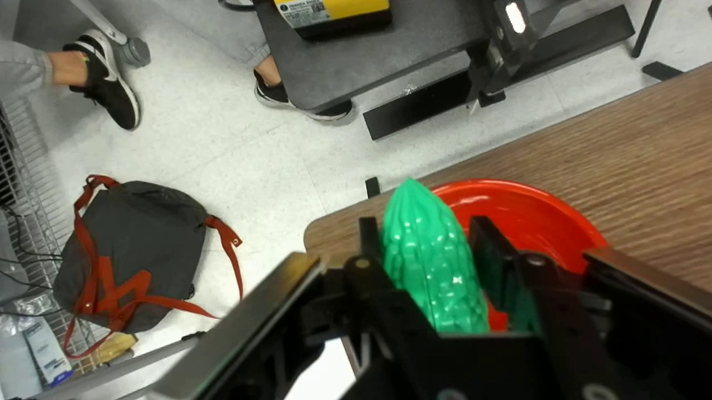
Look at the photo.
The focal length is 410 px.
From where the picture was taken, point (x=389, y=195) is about 12.1 inches away.
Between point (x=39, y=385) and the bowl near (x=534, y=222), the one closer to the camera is the bowl near (x=534, y=222).
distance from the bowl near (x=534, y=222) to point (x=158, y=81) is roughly 44.4 inches
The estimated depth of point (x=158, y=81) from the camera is 43.7 inches.
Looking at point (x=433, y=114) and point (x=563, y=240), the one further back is point (x=433, y=114).
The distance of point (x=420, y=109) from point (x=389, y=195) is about 28.3 inches.
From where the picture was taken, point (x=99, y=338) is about 40.8 inches away.
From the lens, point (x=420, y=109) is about 38.6 inches away.
